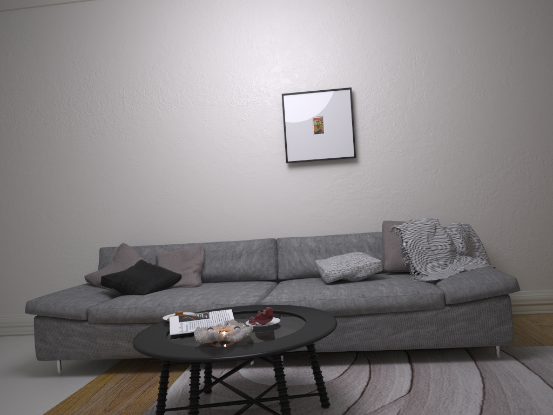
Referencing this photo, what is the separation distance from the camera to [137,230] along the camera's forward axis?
418 cm

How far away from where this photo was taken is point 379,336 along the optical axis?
2818 mm

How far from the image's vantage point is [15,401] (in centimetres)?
272

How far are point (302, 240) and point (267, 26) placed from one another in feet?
6.01

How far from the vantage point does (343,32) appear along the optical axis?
13.0 ft

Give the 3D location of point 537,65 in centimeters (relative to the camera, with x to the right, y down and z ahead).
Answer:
(191, -113, 380)

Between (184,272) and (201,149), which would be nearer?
(184,272)

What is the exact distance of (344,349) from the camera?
285cm

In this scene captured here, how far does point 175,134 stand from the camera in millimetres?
4134

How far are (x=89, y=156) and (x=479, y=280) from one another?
3.34 metres

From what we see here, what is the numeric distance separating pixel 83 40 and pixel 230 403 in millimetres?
3465

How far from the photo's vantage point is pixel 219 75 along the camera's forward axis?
161 inches

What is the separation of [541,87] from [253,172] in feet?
7.93

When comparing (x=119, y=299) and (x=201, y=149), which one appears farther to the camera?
(x=201, y=149)

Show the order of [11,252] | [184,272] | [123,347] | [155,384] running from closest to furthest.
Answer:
[155,384]
[123,347]
[184,272]
[11,252]

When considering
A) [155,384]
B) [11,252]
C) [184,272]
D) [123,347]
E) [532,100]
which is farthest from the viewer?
[11,252]

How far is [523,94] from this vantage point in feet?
12.5

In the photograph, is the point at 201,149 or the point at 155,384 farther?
the point at 201,149

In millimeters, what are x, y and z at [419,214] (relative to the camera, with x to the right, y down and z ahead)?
(1016, 51, 3913)

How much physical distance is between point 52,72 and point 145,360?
2.70m

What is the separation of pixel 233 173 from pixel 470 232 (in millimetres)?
1961

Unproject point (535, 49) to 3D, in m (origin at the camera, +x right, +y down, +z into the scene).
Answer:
(1.91, -1.25, 3.79)

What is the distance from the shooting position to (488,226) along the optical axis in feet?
12.6
